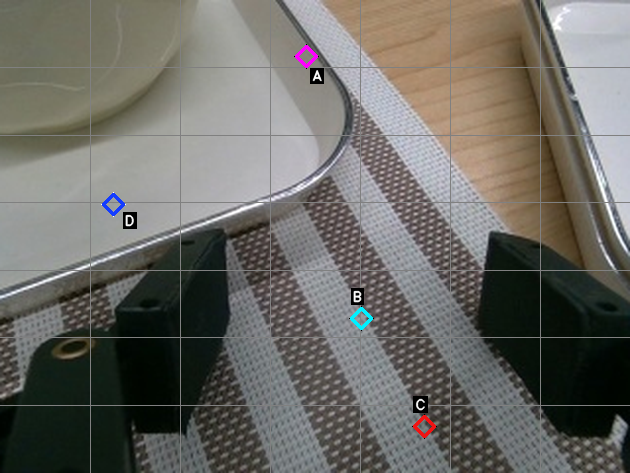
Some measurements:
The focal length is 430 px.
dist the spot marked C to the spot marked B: 3cm
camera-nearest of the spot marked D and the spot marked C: The spot marked C
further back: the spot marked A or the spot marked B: The spot marked A
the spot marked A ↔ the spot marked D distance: 7cm
